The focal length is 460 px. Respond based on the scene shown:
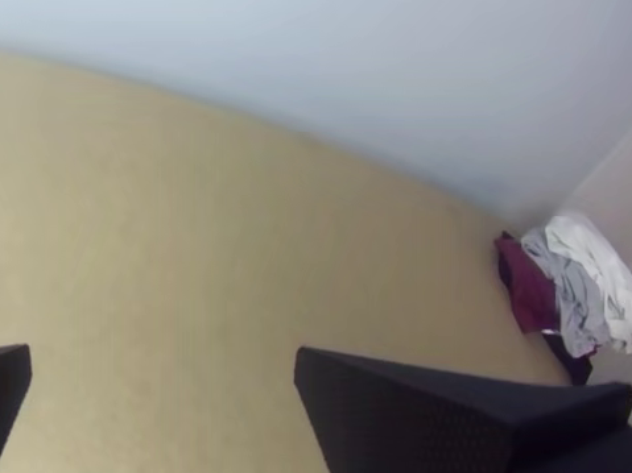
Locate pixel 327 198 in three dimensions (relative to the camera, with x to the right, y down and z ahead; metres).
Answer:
(0.016, -0.047, 0.568)

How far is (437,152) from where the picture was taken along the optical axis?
889 mm

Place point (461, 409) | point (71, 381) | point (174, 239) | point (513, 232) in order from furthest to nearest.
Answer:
point (513, 232) → point (174, 239) → point (71, 381) → point (461, 409)

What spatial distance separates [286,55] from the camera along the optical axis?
64.2 cm

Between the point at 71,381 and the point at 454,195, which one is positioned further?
the point at 454,195

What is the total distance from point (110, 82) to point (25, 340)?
34.1 centimetres

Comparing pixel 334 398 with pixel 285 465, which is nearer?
pixel 334 398

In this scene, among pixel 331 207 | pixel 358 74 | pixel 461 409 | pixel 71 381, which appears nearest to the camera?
pixel 461 409

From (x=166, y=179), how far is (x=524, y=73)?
716mm

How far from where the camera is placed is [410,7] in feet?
2.048

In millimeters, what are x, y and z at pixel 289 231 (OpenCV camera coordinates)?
(-28, -6, 483)

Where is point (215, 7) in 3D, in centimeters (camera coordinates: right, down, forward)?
(-11.5, -31.0, 55.0)

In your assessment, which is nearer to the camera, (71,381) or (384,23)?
(71,381)

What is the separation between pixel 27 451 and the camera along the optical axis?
0.209m

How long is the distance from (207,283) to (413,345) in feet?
0.825

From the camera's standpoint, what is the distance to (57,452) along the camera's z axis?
0.221 meters

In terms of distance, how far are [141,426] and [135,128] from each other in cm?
31.0

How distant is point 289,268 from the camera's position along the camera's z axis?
447 millimetres

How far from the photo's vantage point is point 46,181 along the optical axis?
0.334 metres

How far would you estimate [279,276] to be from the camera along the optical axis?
0.432 metres

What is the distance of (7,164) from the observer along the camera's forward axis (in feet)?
1.045

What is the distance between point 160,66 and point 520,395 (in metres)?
0.645

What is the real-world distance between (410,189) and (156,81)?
0.432m
